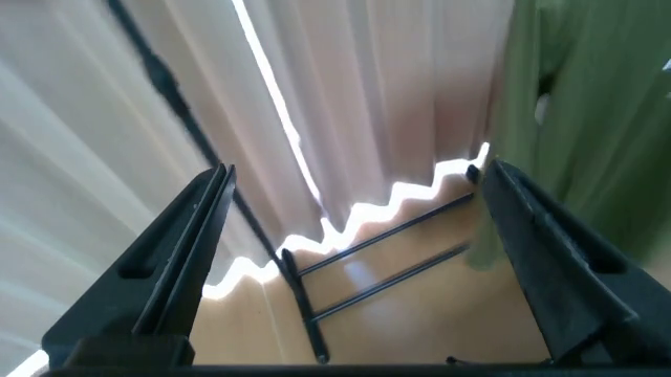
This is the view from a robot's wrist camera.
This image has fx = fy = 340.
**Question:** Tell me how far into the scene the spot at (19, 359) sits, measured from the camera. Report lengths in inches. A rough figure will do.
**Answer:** 41 in.

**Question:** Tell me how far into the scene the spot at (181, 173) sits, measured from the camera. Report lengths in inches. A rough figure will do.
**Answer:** 32 in.

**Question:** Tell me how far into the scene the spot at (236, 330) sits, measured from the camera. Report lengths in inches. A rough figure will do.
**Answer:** 40 in.

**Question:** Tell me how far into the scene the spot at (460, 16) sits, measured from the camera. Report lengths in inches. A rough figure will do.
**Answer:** 31 in.

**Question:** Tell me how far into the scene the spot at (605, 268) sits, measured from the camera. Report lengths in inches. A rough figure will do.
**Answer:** 4 in.

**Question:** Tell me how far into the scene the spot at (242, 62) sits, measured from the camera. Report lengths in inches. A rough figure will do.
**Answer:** 26 in.

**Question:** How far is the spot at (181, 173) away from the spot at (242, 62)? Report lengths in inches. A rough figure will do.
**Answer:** 13 in.

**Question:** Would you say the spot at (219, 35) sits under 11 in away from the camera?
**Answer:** No.

